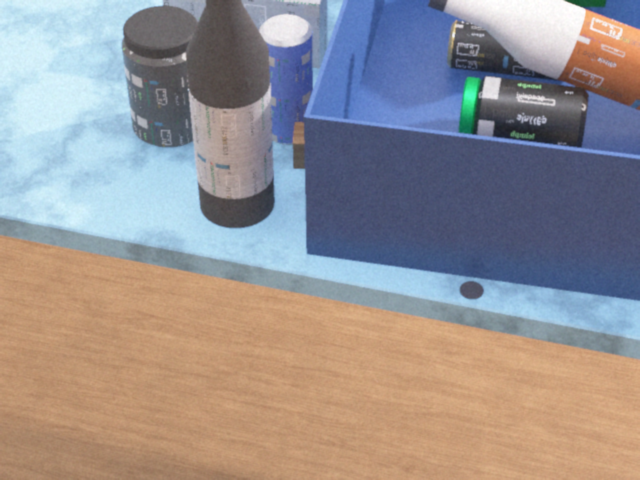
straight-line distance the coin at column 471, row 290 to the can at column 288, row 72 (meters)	0.3
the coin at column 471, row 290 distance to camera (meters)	1.2
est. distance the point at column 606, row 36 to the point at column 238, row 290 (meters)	1.3
